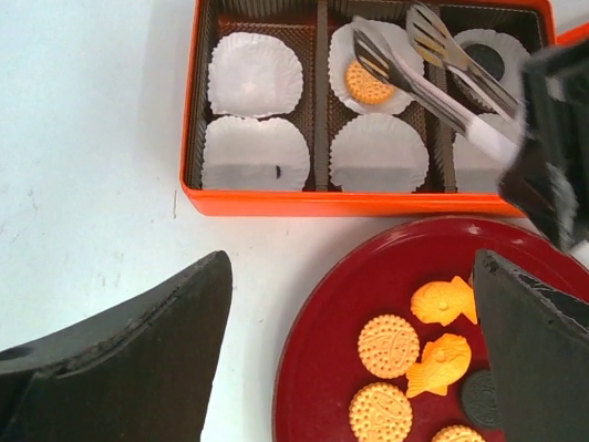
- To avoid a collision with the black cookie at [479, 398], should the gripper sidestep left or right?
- left
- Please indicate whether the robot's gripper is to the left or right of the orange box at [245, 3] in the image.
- right
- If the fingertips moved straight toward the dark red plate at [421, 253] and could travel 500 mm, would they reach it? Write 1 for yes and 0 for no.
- 1
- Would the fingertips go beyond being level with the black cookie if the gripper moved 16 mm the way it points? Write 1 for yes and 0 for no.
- 0
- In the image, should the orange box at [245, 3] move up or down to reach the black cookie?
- down
